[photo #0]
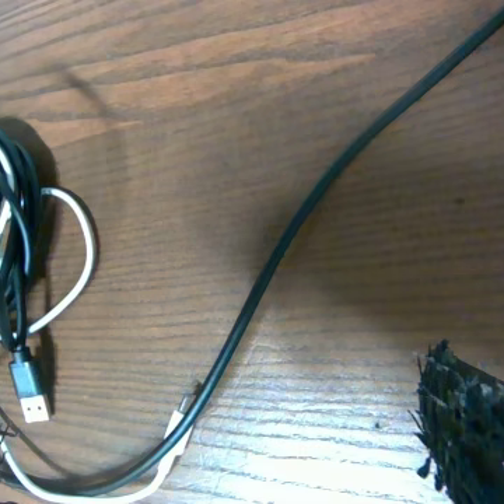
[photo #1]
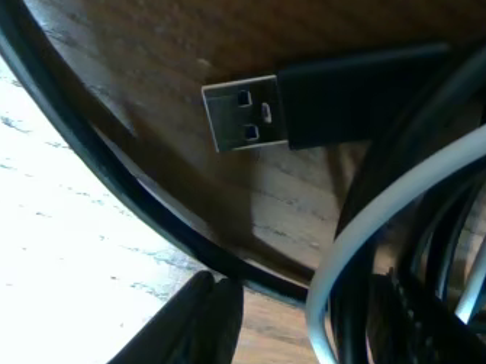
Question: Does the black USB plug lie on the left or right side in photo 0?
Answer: Left.

